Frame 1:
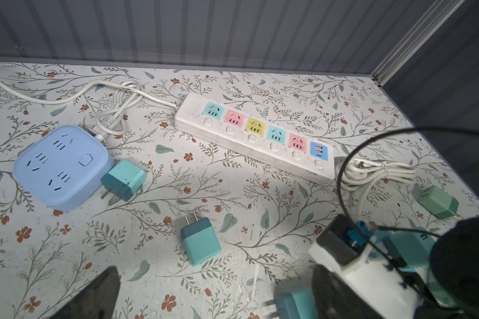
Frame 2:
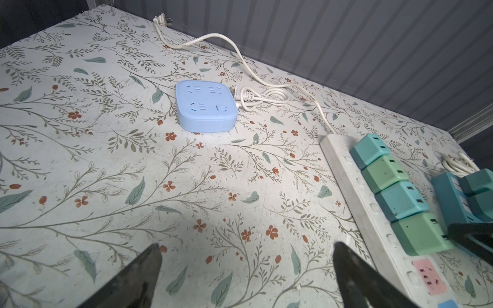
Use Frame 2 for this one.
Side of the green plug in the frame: right.
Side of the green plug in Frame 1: right.
